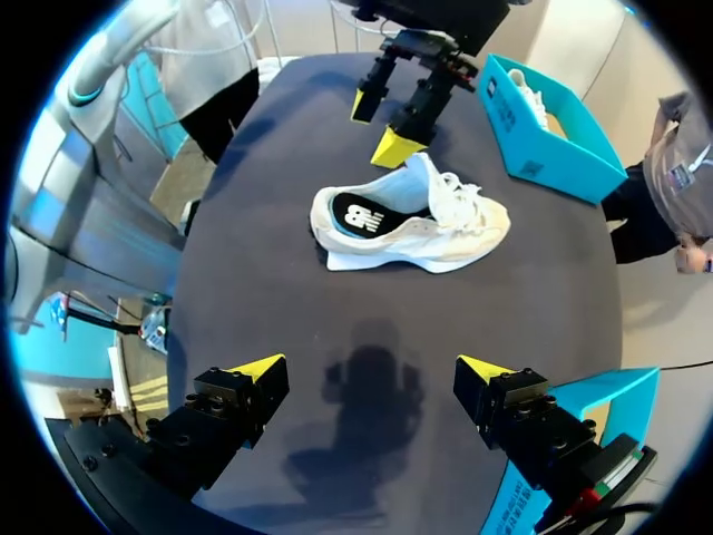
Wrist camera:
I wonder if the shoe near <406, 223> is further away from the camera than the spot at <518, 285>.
nope
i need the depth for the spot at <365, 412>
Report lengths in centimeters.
29.0 cm
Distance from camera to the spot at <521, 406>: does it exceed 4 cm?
yep
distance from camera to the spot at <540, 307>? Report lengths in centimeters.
32.0 cm
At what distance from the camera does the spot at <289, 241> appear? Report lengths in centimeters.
36.0 cm
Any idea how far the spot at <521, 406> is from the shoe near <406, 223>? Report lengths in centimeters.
20.7 cm
